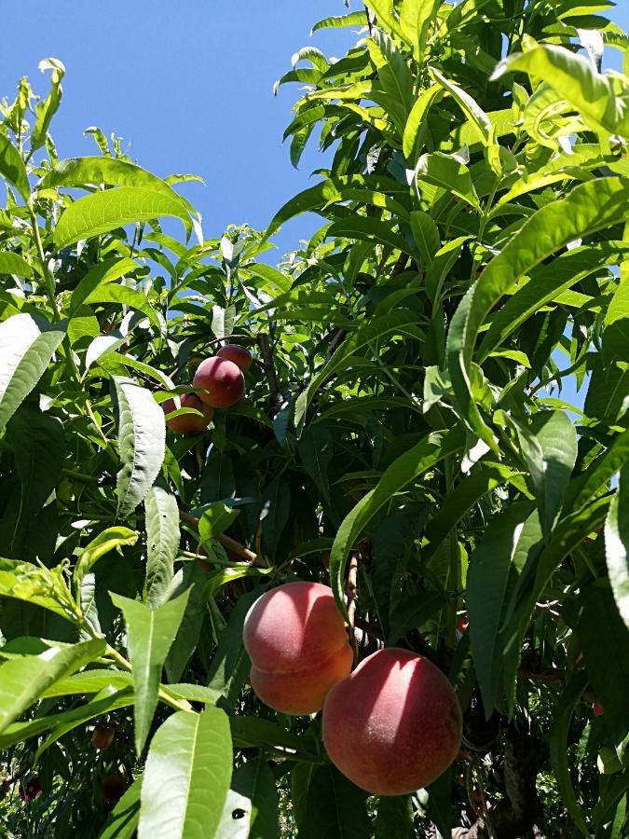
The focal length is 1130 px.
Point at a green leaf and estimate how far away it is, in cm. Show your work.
Pixel: (495, 591)
Edge pixels: (487, 712), (512, 503)
Apparent size = sqrt((512 - 487)**2 + (712 - 503)**2) = 210 px
Real size ~ 9.9 cm
Distance from the camera = focal length * real size / apparent size = 1130 * 9.9 / 210 = 53.3 cm
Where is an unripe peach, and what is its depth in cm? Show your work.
Pixel: (392, 723)
Edge pixels: (370, 790), (415, 654)
Apparent size = sqrt((415 - 370)**2 + (790 - 654)**2) = 143 px
Real size ~ 7.5 cm
Distance from the camera = focal length * real size / apparent size = 1130 * 7.5 / 143 = 59.3 cm
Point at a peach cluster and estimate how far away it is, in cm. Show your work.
Pixel: (361, 703)
Edge pixels: (252, 606), (444, 768)
Apparent size = sqrt((444 - 252)**2 + (768 - 606)**2) = 251 px
Real size ~ 13.4 cm
Distance from the camera = focal length * real size / apparent size = 1130 * 13.4 / 251 = 60.3 cm
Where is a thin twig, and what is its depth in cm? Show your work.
Pixel: (226, 542)
Edge pixels: (179, 513), (266, 567)
Apparent size = sqrt((266 - 179)**2 + (567 - 513)**2) = 102 px
Real size ~ 6.6 cm
Distance from the camera = focal length * real size / apparent size = 1130 * 6.6 / 102 = 73.1 cm
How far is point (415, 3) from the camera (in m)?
0.777
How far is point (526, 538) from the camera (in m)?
0.540
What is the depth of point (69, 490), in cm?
76.2
